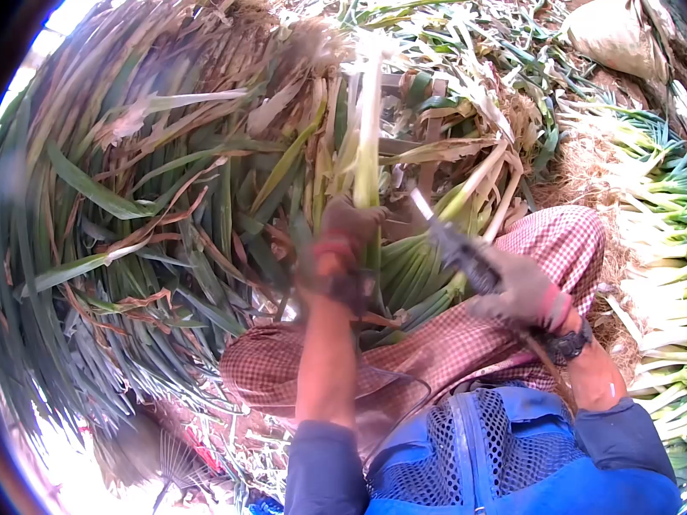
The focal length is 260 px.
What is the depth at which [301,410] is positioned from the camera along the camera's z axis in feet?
0.918

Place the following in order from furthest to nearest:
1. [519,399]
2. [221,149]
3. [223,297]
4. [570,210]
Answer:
[223,297] > [221,149] > [570,210] > [519,399]

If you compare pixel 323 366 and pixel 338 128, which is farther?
pixel 338 128

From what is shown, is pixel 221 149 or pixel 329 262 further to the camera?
pixel 221 149

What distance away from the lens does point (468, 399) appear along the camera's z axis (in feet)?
0.684

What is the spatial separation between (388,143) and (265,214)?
0.999ft

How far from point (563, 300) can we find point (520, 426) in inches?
6.05

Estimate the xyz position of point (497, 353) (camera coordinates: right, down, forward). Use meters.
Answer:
(0.218, 0.139, 0.312)

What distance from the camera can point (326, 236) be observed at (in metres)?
0.353

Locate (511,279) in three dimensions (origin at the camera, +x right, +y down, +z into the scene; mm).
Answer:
(199, 26, 266)

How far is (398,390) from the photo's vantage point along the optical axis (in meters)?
0.358

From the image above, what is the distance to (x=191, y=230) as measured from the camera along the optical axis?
41.3cm

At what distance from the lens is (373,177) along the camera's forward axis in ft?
1.370

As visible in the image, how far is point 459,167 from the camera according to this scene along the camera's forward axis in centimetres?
57.1

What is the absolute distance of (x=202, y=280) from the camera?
0.438 metres

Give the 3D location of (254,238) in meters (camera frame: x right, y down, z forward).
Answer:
(-0.190, -0.040, 0.537)

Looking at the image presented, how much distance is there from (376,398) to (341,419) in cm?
10.3

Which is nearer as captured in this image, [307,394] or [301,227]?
[307,394]

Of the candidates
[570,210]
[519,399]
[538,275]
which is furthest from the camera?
[570,210]

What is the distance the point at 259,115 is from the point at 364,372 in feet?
1.697

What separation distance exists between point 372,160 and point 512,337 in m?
0.356

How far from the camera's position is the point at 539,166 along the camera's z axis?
1.967 feet

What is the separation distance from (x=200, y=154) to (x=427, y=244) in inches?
18.12
